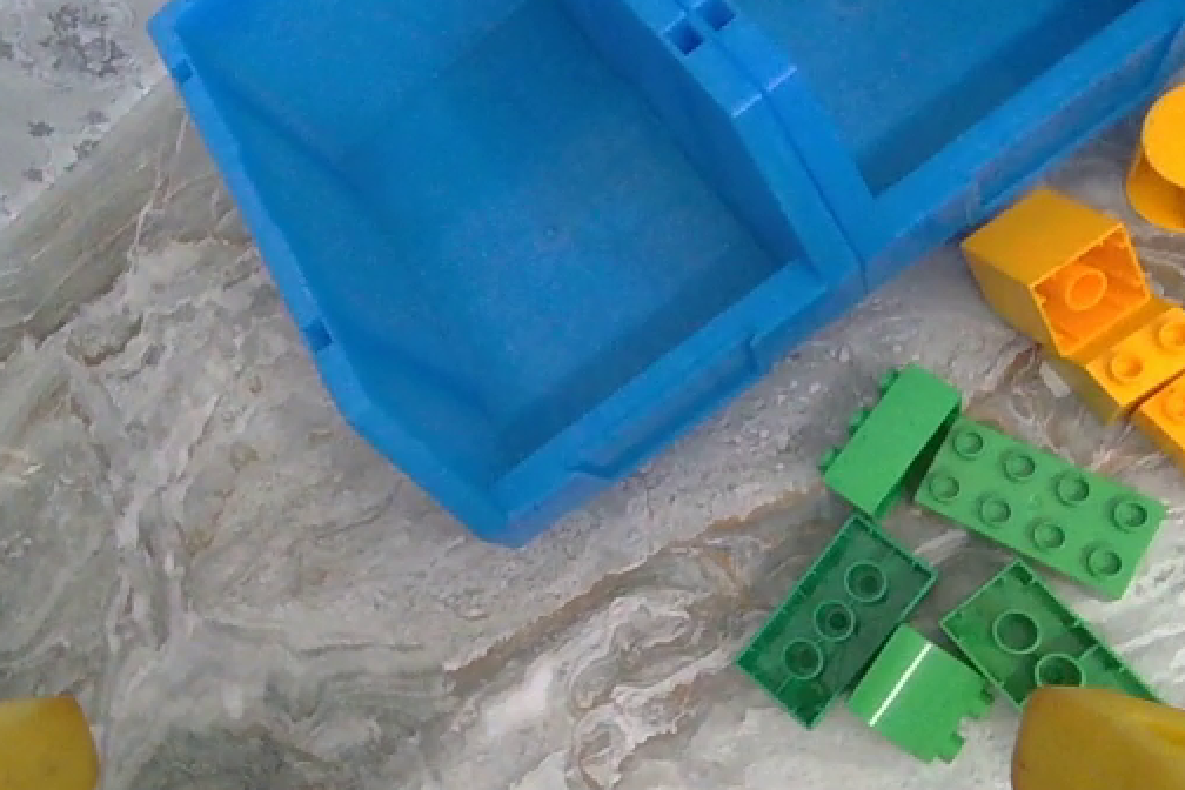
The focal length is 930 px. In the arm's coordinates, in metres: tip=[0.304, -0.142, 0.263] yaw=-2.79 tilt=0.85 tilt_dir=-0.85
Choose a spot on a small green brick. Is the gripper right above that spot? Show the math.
Small green brick: at (1054, 513)
Spot straight below the gripper: (833, 724)
Gap right in the picture: about 0.073 m
Gap up in the picture: about 0.060 m
Picture right, in the arm's axes = (cos(yaw), sin(yaw)) = (cos(-2.79), sin(-2.79)) = (-0.939, -0.344)
Picture up, in the arm's axes = (-sin(yaw), cos(yaw)) = (0.344, -0.939)
Move = gap right * picture right + gap up * picture up = 0.073 * (-0.939, -0.344) + 0.060 * (0.344, -0.939) = (-0.048, -0.081) m
New position = tip + move = (0.304, -0.142) + (-0.048, -0.081) = (0.256, -0.223) m
Length of the move = sqrt((-0.048)^2 + (-0.081)^2) = 0.094 m
Lined up (within 0.02 m)? 0.094 >= 0.02, so no
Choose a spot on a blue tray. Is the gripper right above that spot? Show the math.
Blue tray: at (567, 121)
Spot straight below the gripper: (833, 724)
Gap right in the picture: about -0.085 m
Gap up in the picture: about 0.250 m
Picture right, in the arm's axes = (cos(yaw), sin(yaw)) = (cos(-2.79), sin(-2.79)) = (-0.939, -0.344)
Picture up, in the arm's axes = (-sin(yaw), cos(yaw)) = (0.344, -0.939)
Move = gap right * picture right + gap up * picture up = -0.085 * (-0.939, -0.344) + 0.250 * (0.344, -0.939) = (0.166, -0.206) m
New position = tip + move = (0.304, -0.142) + (0.166, -0.206) = (0.470, -0.348) m
Length of the move = sqrt(0.166^2 + (-0.206)^2) = 0.265 m
Lined up (within 0.02 m)? 0.265 >= 0.02, so no
